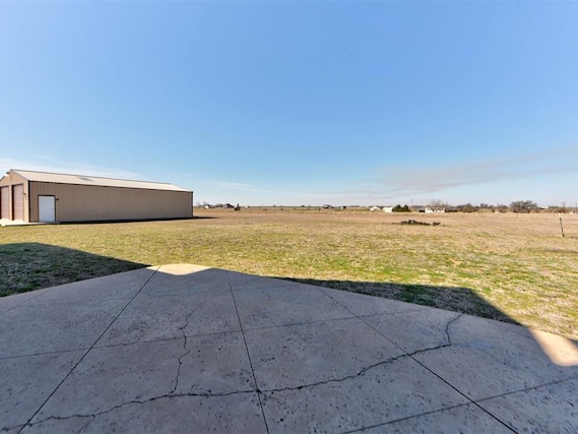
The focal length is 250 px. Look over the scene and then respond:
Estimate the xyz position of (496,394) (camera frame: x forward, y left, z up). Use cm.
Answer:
(214, -170, -147)

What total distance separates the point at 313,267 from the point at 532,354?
4293mm

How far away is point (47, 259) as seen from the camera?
6.83m

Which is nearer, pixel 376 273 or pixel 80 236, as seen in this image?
pixel 376 273

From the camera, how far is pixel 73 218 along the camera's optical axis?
865 inches

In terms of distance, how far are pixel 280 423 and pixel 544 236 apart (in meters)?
19.5

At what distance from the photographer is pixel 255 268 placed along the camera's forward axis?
6406 mm

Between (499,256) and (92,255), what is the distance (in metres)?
12.9

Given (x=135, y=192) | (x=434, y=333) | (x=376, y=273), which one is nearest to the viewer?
(x=434, y=333)

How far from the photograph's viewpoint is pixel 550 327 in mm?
3516

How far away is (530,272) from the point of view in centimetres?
646

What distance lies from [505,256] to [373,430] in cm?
946

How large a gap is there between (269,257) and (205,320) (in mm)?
4511

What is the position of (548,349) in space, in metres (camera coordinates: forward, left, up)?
(2.89, -2.86, -1.46)

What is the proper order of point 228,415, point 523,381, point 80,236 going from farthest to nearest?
point 80,236 > point 523,381 > point 228,415

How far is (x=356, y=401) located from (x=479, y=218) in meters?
47.2

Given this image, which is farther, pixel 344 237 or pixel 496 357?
pixel 344 237

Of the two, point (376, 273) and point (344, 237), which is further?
point (344, 237)

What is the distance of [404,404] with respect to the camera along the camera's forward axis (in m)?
2.00

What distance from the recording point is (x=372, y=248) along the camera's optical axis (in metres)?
9.89

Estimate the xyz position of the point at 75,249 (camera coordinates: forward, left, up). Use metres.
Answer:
(8.49, 7.30, -1.12)

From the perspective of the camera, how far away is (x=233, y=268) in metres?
6.34

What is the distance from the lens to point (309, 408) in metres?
1.92
